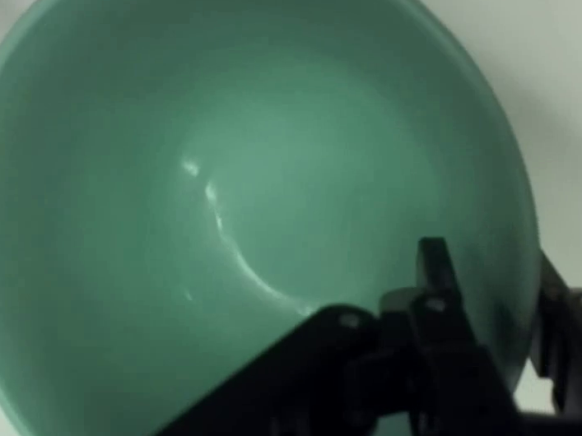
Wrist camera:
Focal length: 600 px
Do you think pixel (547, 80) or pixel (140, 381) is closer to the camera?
pixel (140, 381)

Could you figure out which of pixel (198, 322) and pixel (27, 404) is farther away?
pixel (198, 322)

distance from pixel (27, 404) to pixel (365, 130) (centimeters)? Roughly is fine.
12

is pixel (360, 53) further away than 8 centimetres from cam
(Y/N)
Y.

